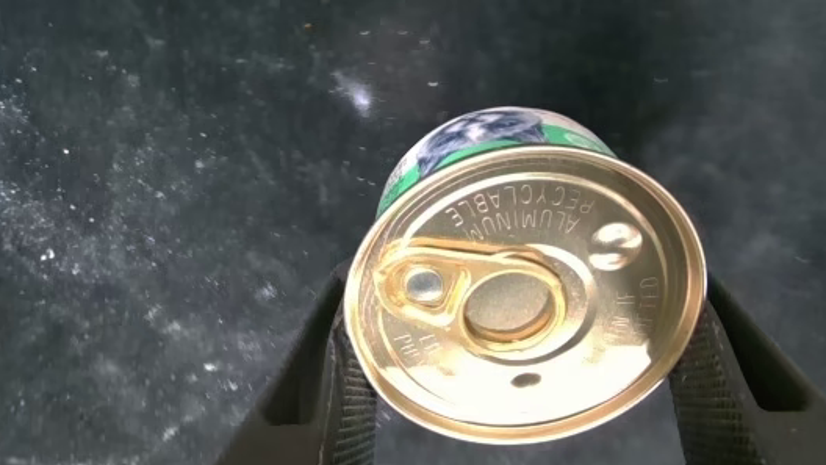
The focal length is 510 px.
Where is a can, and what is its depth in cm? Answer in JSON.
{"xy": [527, 288], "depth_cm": 9.4}
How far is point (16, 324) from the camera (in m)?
0.112
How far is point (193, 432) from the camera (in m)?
0.132
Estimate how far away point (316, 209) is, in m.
0.118
